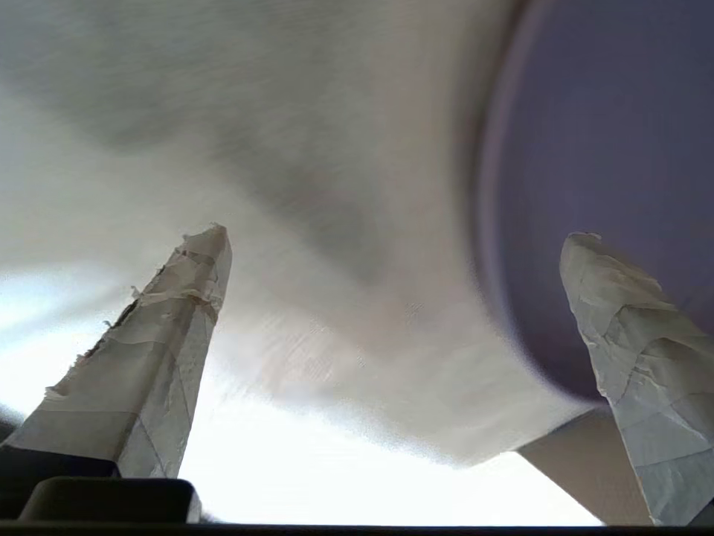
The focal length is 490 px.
Quick one: depth of the plate at x=647, y=148? A rough figure will do.
About 18 centimeters

Distance of the spot at x=500, y=277 from camera < 37 centimeters? (Y/N)
Y

Straight-line distance, the spot at x=500, y=277 to the plate at x=647, y=148? A rough figure will do.
About 8 centimeters

Estimate depth: the spot at x=522, y=294. A rough figure will do.
About 18 centimeters

How far away from the viewer does the spot at x=216, y=97 sit? A rough figure will do.
About 13 centimeters

Which is the far one, the spot at x=576, y=187 or the spot at x=165, y=69?
The spot at x=576, y=187

